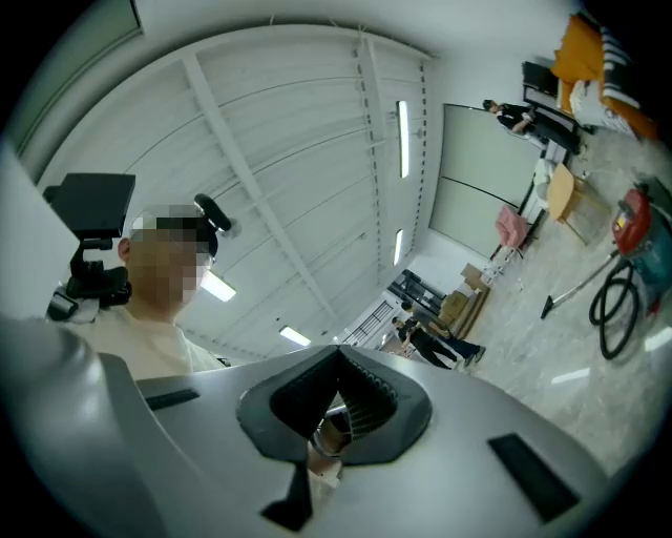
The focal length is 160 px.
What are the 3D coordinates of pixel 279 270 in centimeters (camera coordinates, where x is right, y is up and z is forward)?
(-79.4, 1.2, 220.3)

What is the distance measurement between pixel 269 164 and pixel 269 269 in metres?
1.297

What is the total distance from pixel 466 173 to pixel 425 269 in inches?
151.01

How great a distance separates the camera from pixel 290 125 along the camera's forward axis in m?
1.250

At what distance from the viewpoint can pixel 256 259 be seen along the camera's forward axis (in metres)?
1.867

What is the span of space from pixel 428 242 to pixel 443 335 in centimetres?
355.5

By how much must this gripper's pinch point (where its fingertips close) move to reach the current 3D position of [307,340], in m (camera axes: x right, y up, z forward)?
(-0.609, -1.465, 3.175)

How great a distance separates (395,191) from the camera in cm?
298.6

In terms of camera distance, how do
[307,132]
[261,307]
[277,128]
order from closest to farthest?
[277,128] → [307,132] → [261,307]

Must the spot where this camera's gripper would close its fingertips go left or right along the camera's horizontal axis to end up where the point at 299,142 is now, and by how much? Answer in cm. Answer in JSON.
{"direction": "left", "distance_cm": 37.5}

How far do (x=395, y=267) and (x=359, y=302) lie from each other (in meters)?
1.652

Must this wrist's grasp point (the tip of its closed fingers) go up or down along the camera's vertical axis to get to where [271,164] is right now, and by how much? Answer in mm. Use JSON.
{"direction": "up", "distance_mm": 1146}

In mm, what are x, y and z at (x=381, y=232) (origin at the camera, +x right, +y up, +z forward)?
(1021, 853, 3380)

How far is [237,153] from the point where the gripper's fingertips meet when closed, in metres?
1.580

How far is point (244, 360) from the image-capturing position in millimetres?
2577

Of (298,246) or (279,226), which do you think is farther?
(298,246)

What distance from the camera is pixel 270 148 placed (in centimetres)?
128.2

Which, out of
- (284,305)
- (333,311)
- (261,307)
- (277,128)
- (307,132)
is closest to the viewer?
(277,128)

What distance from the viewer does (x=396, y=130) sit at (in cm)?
205.7

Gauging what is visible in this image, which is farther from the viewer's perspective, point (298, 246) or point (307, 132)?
point (298, 246)

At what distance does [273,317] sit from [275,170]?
227.7 cm

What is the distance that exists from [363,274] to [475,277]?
3.493m

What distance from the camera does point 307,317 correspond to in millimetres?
3292

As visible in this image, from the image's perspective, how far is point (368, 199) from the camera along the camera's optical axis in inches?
102.52

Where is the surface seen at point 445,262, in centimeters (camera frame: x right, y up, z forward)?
(373.3, 31.3, 475.7)

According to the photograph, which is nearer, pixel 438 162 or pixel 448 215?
pixel 438 162

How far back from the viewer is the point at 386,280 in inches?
202.73
